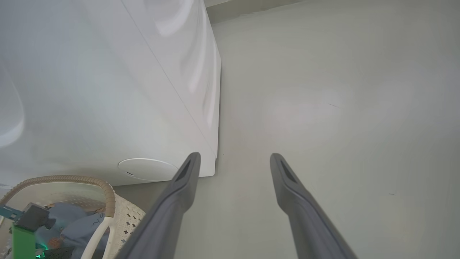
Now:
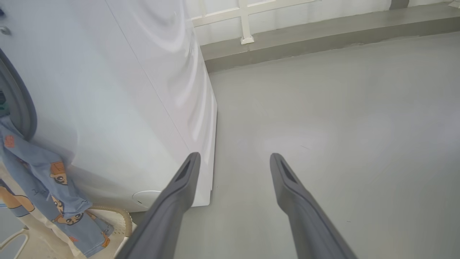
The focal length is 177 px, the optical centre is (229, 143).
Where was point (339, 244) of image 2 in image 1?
on the gripper
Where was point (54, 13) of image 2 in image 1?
out of view
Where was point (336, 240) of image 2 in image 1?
on the gripper
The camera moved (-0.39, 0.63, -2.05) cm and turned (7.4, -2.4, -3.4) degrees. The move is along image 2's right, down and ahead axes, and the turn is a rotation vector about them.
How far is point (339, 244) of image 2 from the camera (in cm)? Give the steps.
In image 1: it moves with the camera, so can't triangulate
Depth ≈ 5.8 cm
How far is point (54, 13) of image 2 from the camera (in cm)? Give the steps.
In image 1: out of view, so can't triangulate
Depth ≈ 14.1 cm
